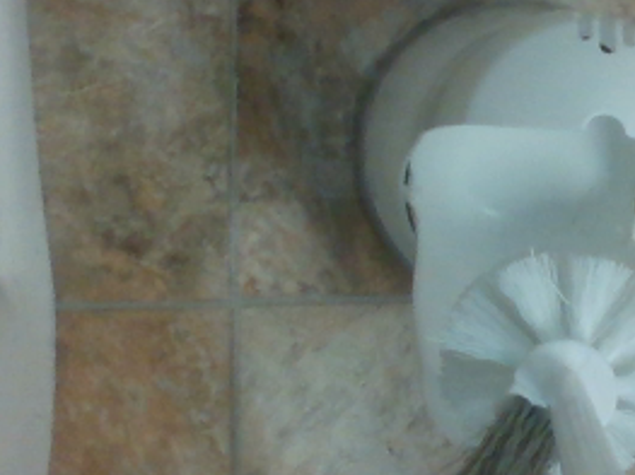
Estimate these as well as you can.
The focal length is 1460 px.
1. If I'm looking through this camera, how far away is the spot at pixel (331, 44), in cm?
The spot at pixel (331, 44) sits about 64.4 centimetres away.
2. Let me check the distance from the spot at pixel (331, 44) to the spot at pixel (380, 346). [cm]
13.5 centimetres or so.
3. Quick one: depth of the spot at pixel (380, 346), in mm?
Roughly 649 millimetres.
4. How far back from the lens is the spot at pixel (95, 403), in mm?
That's 647 millimetres.
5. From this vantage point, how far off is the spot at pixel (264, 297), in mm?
Depth: 646 millimetres.
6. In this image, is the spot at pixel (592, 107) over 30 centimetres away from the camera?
yes
